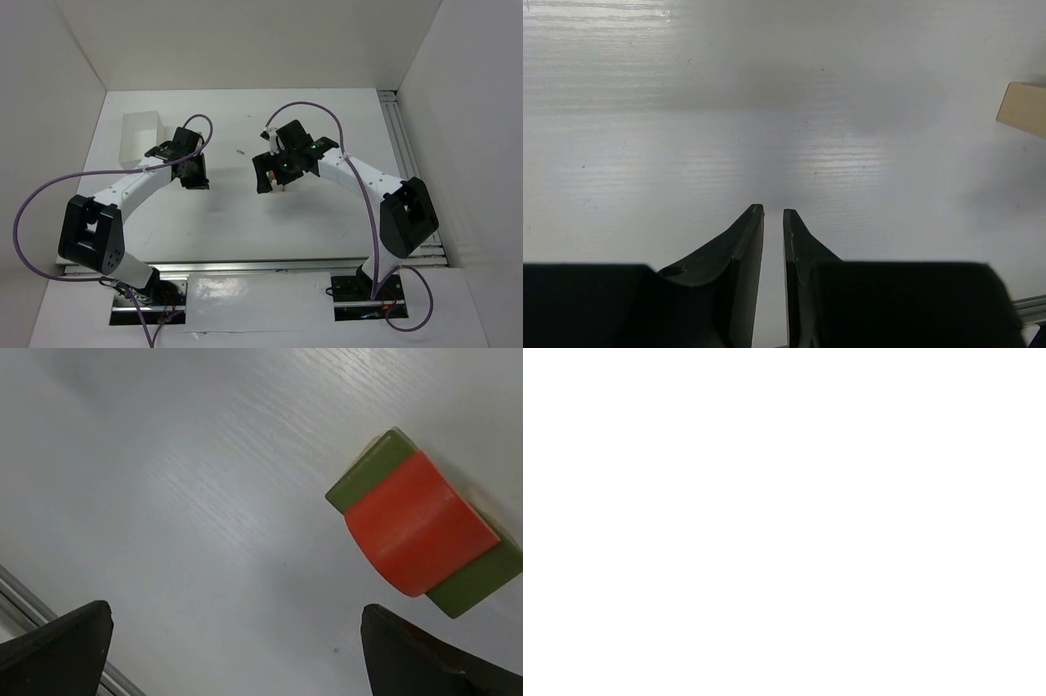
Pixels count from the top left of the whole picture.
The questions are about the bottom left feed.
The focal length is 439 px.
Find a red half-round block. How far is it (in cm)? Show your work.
Position in the image: (407, 518)
Opposite edges: (379, 485), (454, 573)
Span in pixels = √((454 - 379)² + (573 - 485)²) = 116 px
Actual span ≈ 3.5 cm
Depth = focal length · actual span / span in pixels = 439 · 3.5 / 116 = 13.2 cm
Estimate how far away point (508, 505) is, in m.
0.206
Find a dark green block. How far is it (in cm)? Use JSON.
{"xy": [481, 576], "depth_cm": 13.4}
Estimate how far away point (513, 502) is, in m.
0.204
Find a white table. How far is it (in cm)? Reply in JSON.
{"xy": [165, 426], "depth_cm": 25.4}
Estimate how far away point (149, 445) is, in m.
0.261
